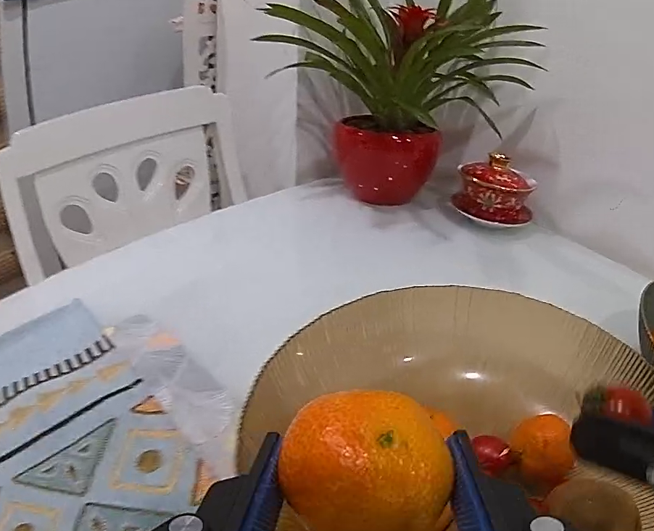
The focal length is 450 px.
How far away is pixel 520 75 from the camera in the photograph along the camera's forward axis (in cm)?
56.7

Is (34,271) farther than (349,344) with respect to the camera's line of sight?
Yes

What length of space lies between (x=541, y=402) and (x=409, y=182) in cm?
39.8

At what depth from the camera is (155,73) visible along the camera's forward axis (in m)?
0.982

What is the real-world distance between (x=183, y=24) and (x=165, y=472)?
2.569 feet

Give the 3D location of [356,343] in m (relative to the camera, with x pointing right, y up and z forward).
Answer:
(0.019, -0.051, 0.288)

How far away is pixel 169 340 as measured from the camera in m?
0.353

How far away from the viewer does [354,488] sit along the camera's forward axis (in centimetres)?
8.7

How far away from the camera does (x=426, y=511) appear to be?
8.7cm

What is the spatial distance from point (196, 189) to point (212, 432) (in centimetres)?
48.4

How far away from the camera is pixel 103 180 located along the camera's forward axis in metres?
0.590

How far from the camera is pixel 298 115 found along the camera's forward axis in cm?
66.3

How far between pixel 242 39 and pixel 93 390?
63.0 cm

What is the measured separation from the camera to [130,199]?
1.987 ft

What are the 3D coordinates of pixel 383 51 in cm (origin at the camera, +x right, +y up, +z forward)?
(6.5, 27.5, 52.2)

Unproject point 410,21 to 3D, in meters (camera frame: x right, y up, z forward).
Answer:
(0.104, 0.333, 0.533)

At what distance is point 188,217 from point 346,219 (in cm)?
24.8

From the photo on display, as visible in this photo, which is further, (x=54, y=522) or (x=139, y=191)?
(x=139, y=191)

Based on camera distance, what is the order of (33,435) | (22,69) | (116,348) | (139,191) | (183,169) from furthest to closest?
(22,69), (183,169), (139,191), (116,348), (33,435)

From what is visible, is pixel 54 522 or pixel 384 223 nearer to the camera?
pixel 54 522

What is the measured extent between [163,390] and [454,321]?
0.215m

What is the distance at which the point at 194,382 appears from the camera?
30.5 centimetres

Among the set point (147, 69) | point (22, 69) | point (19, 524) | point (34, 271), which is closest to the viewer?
point (19, 524)
